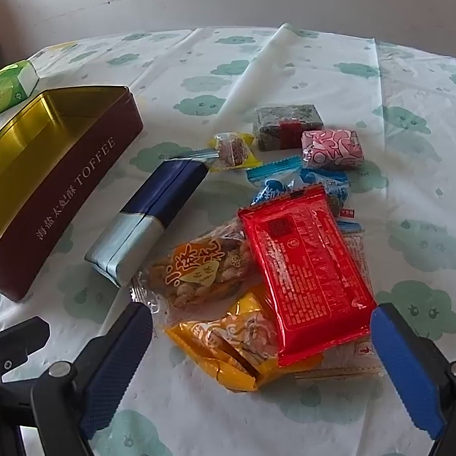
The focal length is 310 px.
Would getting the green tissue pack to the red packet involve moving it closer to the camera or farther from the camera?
closer
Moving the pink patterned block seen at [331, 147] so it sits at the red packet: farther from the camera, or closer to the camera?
closer
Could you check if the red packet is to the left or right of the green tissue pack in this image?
right
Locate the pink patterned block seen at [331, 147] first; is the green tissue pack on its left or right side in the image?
left
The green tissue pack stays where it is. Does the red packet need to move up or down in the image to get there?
up
